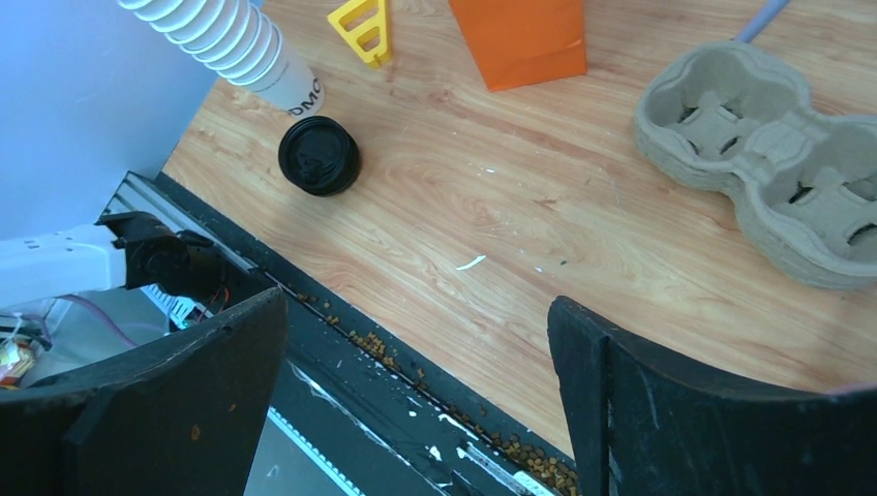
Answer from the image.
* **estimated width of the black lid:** 10.3 cm
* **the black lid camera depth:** 54.7 cm
